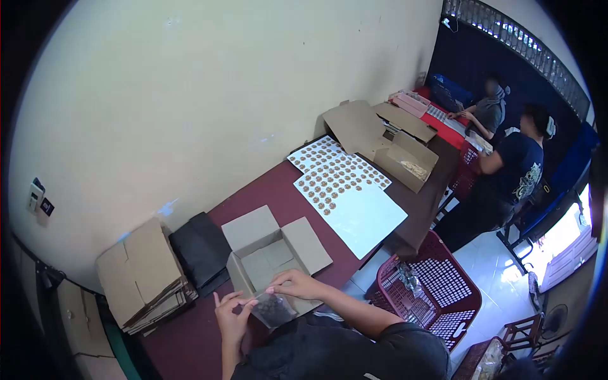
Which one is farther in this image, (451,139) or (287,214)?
(451,139)

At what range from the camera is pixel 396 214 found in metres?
0.805

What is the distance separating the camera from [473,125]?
1318 millimetres

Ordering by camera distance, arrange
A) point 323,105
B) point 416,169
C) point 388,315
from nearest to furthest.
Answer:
point 388,315, point 416,169, point 323,105

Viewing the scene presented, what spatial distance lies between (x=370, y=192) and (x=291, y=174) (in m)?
0.404

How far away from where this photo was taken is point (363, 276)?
1.394 metres

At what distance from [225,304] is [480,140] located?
163.2 centimetres

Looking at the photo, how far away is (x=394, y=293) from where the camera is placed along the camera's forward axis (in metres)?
0.887

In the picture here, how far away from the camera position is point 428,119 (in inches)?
57.18

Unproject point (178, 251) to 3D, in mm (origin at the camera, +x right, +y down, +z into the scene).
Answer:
(-547, 247, 667)

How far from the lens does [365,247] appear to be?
0.748 meters

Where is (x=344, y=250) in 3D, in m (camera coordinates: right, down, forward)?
(0.149, 0.233, 0.751)

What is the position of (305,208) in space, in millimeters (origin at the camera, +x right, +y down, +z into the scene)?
(-6, 69, 867)

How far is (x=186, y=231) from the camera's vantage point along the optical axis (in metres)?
0.737

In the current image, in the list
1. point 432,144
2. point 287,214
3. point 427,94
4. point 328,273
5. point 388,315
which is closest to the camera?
point 388,315

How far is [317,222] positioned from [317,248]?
0.183 metres

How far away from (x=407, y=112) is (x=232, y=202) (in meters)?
1.571

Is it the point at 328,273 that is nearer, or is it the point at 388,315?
the point at 388,315

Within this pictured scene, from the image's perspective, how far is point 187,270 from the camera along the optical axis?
619 mm

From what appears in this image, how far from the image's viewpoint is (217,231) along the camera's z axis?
30.32 inches

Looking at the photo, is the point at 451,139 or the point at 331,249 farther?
the point at 451,139

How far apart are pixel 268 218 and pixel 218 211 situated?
33.6cm

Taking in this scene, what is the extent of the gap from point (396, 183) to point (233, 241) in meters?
0.805
